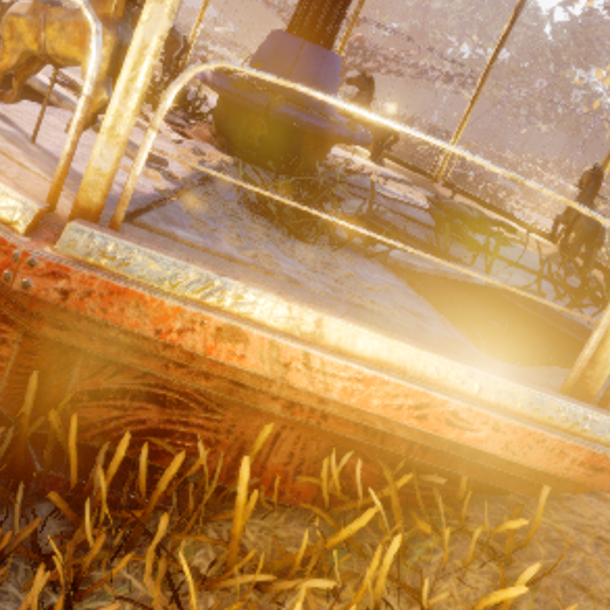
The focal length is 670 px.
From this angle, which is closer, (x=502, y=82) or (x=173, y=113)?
(x=173, y=113)

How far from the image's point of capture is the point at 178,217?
9.32 ft

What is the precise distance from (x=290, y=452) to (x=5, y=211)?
1.43m

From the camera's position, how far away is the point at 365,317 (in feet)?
8.22

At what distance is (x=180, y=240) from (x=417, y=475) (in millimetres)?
1332

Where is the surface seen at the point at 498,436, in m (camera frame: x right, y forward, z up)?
(0.60, 2.24, -0.39)

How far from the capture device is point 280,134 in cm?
509

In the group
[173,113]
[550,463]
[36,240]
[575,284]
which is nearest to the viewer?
[36,240]

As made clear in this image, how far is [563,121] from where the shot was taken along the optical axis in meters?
75.9

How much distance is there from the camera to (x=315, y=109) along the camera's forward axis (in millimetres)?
5180

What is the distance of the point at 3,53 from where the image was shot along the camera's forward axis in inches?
113

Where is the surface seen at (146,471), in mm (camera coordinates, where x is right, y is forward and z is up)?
(-639, 2726, -639)

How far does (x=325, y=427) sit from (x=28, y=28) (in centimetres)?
214

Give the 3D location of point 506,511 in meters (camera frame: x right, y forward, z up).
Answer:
(0.81, 2.92, -0.81)

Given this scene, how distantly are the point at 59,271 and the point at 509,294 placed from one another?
3.50 meters

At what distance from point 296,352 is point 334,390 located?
17 cm

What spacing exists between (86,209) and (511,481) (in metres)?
1.86

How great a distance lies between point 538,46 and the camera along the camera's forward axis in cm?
7657

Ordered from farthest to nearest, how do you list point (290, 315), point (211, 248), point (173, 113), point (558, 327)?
point (173, 113) → point (558, 327) → point (211, 248) → point (290, 315)

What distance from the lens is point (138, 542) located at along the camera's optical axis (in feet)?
8.41

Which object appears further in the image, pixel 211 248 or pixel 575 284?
pixel 575 284

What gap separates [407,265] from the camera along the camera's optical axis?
13.2 feet

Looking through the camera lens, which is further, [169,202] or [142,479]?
[169,202]
